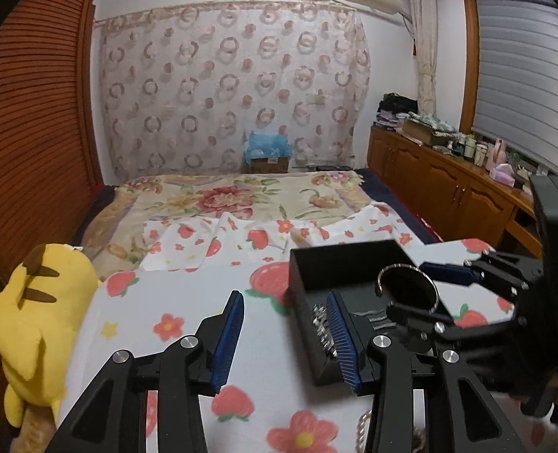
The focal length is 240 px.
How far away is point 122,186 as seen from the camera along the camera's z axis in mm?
1050

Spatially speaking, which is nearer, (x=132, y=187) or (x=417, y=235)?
(x=417, y=235)

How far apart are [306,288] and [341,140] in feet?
6.558

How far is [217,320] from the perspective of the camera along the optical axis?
9.0 centimetres

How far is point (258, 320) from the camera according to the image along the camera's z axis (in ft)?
0.762

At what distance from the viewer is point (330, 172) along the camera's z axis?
1.383 meters

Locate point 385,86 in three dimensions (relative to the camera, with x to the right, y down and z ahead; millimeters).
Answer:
(985, -1326, 1792)

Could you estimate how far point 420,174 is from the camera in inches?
58.56

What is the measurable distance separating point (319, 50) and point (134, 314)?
6.945ft

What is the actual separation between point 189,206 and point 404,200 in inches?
62.10

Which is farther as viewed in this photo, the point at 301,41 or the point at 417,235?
the point at 301,41

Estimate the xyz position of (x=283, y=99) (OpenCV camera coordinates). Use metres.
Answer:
(0.030, -1.053, 1.776)

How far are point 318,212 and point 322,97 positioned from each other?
51.57 inches

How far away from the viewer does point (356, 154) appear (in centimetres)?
213.7

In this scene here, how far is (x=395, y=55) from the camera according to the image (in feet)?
5.286

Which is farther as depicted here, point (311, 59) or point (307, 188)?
point (311, 59)

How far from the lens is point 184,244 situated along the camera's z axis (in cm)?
74.9
